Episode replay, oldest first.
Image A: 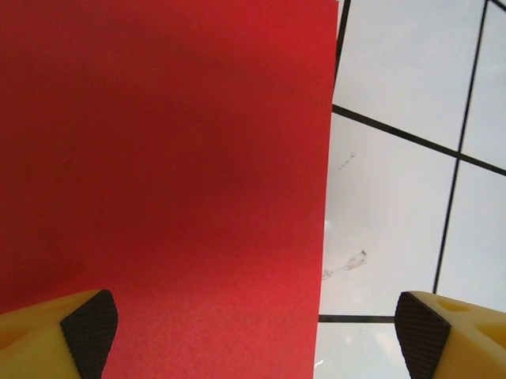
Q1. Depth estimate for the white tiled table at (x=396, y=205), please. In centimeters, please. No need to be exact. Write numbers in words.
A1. seventeen centimetres

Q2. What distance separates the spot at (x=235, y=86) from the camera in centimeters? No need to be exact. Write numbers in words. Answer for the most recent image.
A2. thirteen centimetres

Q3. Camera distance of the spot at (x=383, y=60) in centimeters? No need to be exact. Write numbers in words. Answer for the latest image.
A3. sixteen centimetres

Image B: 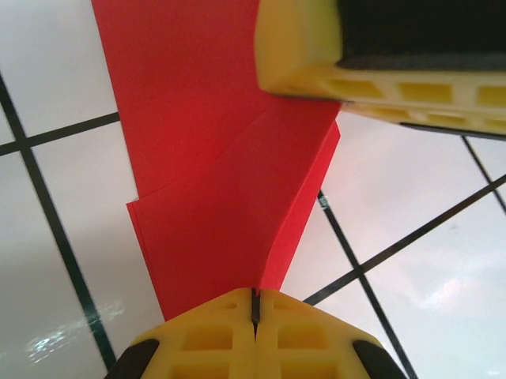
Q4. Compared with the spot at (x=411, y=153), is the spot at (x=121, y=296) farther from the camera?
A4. nope

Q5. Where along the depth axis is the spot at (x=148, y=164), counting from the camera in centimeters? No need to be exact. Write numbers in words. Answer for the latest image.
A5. twelve centimetres

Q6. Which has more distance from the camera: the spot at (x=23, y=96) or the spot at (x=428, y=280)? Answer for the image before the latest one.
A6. the spot at (x=428, y=280)

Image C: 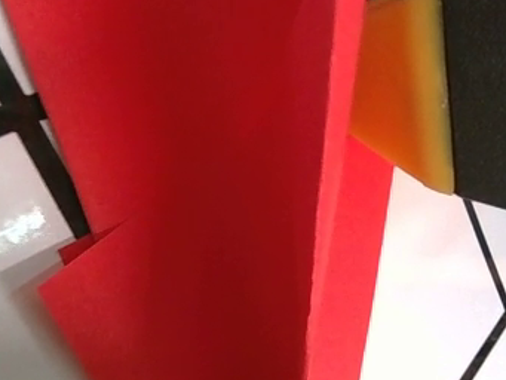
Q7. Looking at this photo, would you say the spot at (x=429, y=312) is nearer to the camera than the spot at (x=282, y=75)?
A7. nope

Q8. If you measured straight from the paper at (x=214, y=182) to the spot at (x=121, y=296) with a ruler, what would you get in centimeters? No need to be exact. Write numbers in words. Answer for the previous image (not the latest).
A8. five centimetres

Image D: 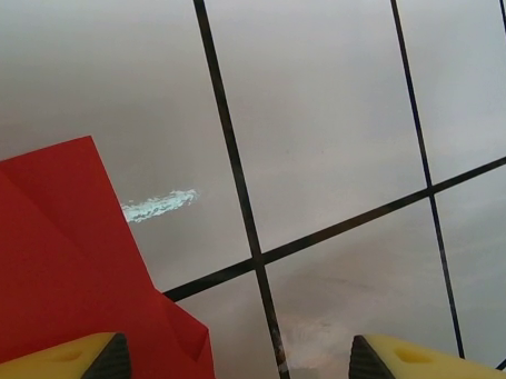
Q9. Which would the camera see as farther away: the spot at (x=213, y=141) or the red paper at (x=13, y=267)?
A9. the spot at (x=213, y=141)

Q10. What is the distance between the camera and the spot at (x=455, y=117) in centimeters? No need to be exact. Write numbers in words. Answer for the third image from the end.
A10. seven centimetres

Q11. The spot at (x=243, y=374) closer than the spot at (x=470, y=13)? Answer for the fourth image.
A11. yep

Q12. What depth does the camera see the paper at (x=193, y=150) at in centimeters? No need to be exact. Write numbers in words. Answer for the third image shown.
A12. ten centimetres

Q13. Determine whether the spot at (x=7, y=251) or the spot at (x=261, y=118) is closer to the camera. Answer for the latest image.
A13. the spot at (x=7, y=251)

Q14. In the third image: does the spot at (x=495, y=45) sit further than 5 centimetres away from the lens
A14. yep

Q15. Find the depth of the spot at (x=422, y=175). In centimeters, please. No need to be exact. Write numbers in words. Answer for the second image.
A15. sixteen centimetres

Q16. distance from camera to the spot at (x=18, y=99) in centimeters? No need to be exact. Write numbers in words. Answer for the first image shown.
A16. ten centimetres

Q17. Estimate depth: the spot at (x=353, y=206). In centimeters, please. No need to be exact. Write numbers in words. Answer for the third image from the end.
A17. fourteen centimetres

